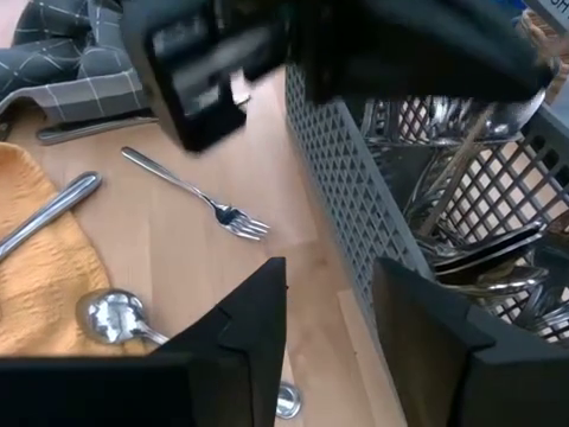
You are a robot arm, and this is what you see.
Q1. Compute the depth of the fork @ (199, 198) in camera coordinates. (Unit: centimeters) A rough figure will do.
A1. It's roughly 35 cm from the lens.

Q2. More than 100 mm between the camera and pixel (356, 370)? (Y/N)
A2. Y.

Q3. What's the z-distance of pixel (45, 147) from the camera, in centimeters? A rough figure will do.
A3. I'd say 38 cm.

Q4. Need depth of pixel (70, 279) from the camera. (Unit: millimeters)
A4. Pixel (70, 279) sits about 290 mm away.

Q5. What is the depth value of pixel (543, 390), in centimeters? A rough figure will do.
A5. The depth is 4 cm.

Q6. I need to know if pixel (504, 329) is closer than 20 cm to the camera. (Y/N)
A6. Y.

